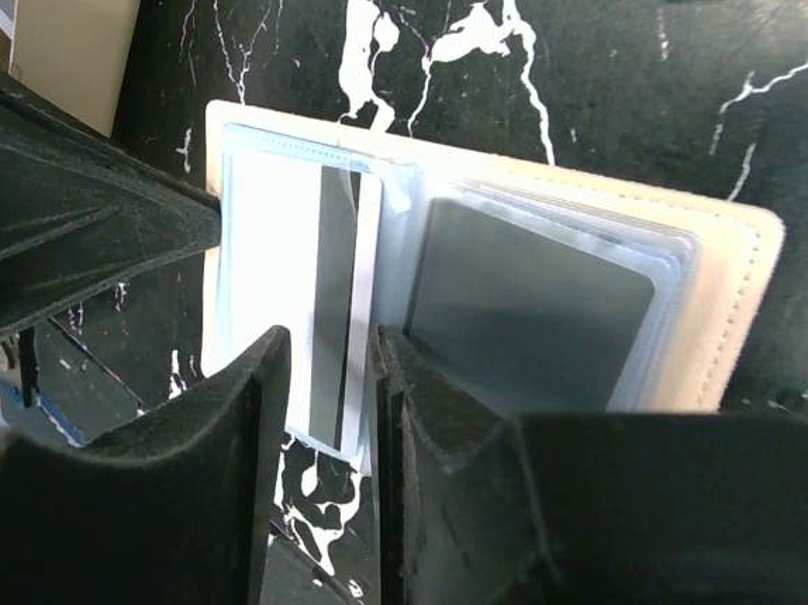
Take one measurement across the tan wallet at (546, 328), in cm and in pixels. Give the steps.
Actual span ≈ 14.0 cm
Opposite edges: (217, 263), (733, 365)
Apparent span = √((733 - 217)² + (365 - 263)²) = 526 px
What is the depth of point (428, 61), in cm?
13.2
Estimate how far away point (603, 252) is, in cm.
10.8
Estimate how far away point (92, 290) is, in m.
0.168
